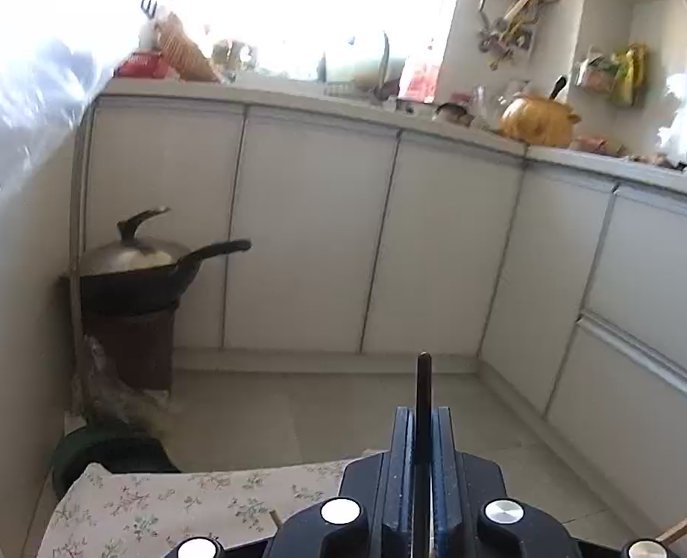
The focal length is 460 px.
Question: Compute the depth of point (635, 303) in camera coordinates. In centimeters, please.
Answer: It's roughly 82.8 centimeters from the lens.

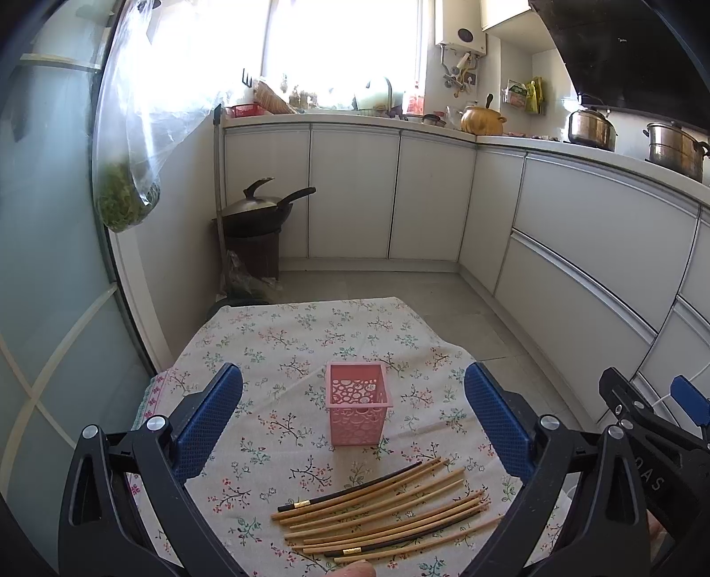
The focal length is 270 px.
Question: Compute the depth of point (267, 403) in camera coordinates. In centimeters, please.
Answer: It's roughly 38.8 centimeters from the lens.

